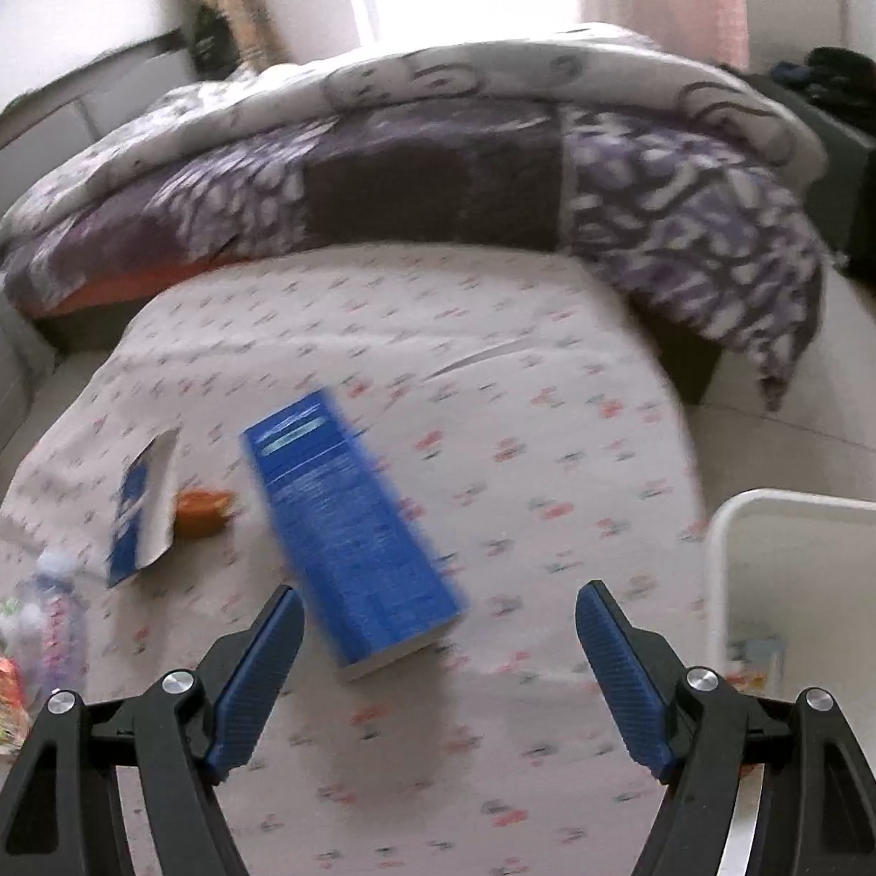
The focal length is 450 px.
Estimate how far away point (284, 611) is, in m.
0.101
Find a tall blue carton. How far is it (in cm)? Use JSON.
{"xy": [355, 535], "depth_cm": 18.3}
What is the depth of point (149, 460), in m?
0.225
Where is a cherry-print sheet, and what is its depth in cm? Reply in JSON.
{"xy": [521, 434], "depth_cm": 23.8}
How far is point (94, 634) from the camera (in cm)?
21.6
